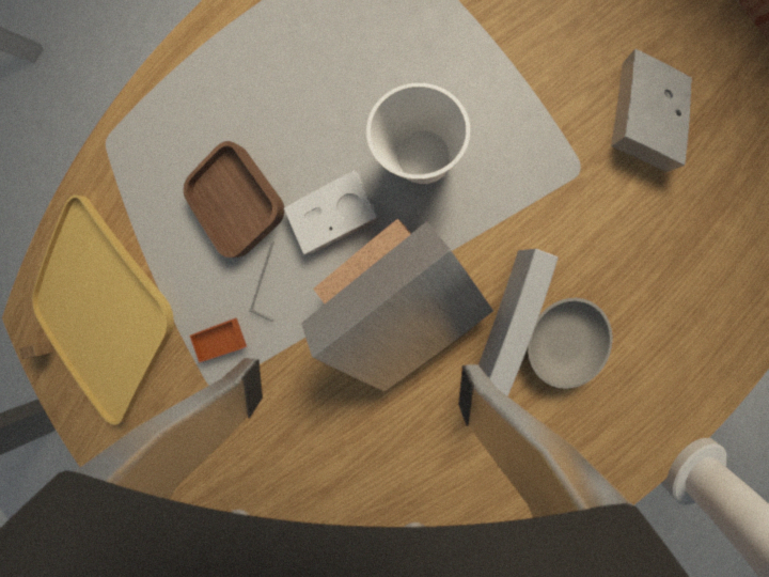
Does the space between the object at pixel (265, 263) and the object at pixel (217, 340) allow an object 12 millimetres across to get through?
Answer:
Yes.
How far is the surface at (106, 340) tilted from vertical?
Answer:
Approximately 90°.
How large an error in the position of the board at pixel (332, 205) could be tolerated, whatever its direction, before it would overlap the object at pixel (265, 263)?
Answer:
Approximately 29 millimetres.
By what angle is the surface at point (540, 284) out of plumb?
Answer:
Approximately 90°.
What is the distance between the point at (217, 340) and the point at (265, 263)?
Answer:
Approximately 111 millimetres.
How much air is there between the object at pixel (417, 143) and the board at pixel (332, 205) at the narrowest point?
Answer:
Approximately 35 millimetres.
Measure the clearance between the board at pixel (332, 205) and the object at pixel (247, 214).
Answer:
Approximately 6 millimetres.
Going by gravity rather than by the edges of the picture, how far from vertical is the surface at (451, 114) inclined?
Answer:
Approximately 9°.
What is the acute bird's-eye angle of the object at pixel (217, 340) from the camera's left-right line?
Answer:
Approximately 19°.
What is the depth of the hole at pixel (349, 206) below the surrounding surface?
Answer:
Approximately 5 millimetres.
